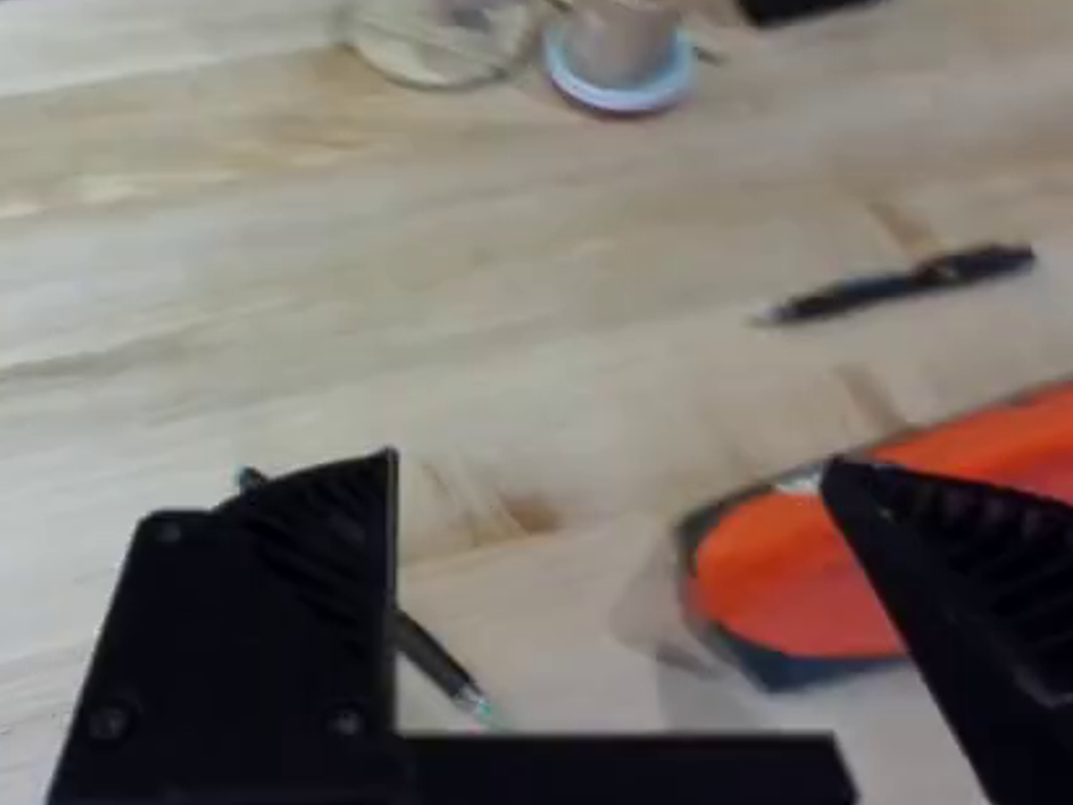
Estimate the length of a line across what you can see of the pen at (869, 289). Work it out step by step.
Actual size ≈ 13.6 cm
Endpoints: (762, 314), (1032, 252)
Size in pixels = √((1032 - 762)² + (314 - 252)²) = 277 px
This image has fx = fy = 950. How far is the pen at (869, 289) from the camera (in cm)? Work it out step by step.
Distance = focal length · actual size / size in pixels = 950 · 13.6 / 277 = 46.6 cm
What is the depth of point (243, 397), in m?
0.42
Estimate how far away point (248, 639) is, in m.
0.12
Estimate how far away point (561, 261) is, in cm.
46.4
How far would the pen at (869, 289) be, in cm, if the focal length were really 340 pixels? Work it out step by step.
Distance = focal length · actual size / size in pixels = 340 · 13.6 / 277 = 16.7 cm
